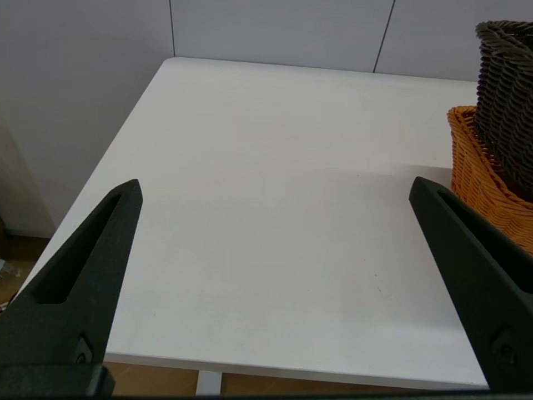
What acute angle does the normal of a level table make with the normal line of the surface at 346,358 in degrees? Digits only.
0
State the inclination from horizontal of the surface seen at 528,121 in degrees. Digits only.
79
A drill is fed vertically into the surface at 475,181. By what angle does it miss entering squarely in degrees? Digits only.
70
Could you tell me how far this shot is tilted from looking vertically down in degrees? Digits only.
48
